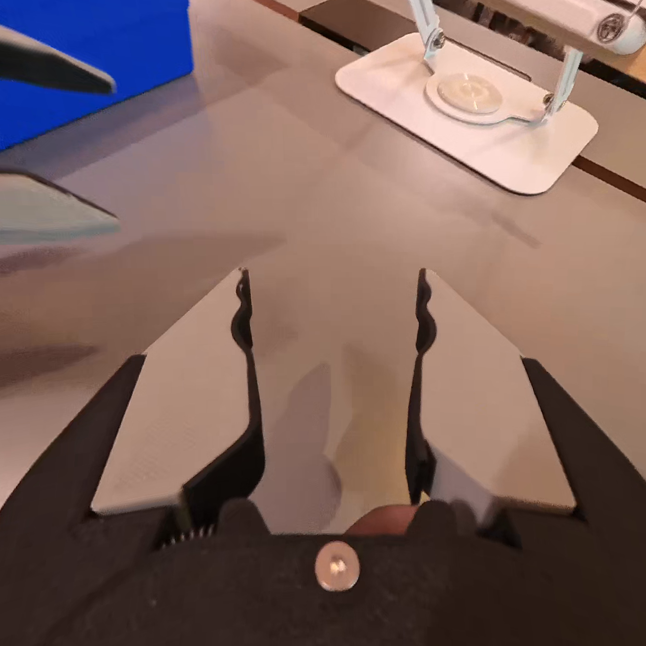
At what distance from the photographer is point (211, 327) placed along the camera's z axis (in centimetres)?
10.2

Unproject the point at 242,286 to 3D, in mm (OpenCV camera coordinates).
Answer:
(-26, -12, 122)

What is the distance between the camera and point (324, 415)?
0.202m

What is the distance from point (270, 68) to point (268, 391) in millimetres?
323

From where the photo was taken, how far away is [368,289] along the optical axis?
0.243 m

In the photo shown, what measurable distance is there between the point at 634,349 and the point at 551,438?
226mm

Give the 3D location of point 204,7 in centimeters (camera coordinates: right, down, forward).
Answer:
(-12.9, -34.8, 40.4)

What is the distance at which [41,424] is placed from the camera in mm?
190

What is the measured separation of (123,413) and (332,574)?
0.051 meters

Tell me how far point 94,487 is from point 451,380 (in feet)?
0.232

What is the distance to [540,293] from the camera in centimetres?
25.1

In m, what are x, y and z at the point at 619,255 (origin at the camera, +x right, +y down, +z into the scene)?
(0.223, -0.051, 0.274)

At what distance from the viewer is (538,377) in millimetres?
85

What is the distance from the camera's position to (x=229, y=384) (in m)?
0.084

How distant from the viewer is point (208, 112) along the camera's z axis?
317 millimetres

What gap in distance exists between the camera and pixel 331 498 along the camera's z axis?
0.601 feet
